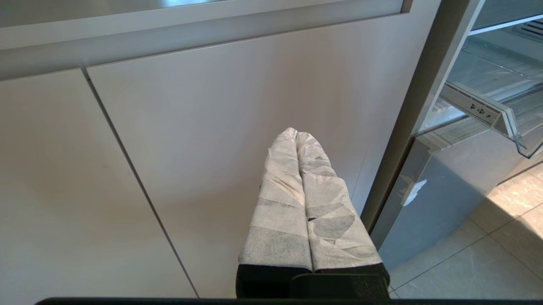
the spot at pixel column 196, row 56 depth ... 324 millimetres.
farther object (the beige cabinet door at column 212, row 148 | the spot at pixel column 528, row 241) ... The spot at pixel column 528, row 241.
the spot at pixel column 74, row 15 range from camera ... 257 millimetres.
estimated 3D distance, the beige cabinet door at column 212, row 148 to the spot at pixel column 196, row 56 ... 145 millimetres.
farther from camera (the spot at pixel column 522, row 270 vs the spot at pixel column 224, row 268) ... The spot at pixel column 522, row 270.
